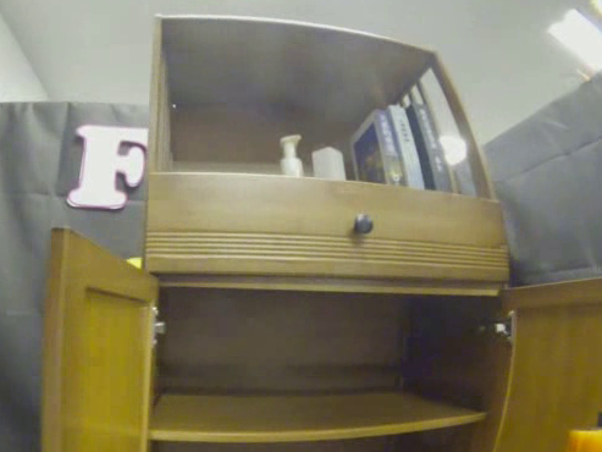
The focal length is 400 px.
The spot at pixel column 121, row 243 is it farther from camera than the brown wooden shoe cabinet near column 325, row 240?
yes

I'd like the distance from the camera to the spot at pixel column 380, row 205. Reply in plain English.
Somewhere near 61.8 cm.

distance from camera to the spot at pixel column 285, row 288? Reply in plain English.
The spot at pixel column 285, row 288 sits about 53.3 cm away.

Which of the spot at pixel column 344, row 270 and the spot at pixel column 447, row 297 is the camera farther from? Reply in plain English.
the spot at pixel column 447, row 297

For this image, is the spot at pixel column 156, row 109 less than 120 cm away from the camera?
yes

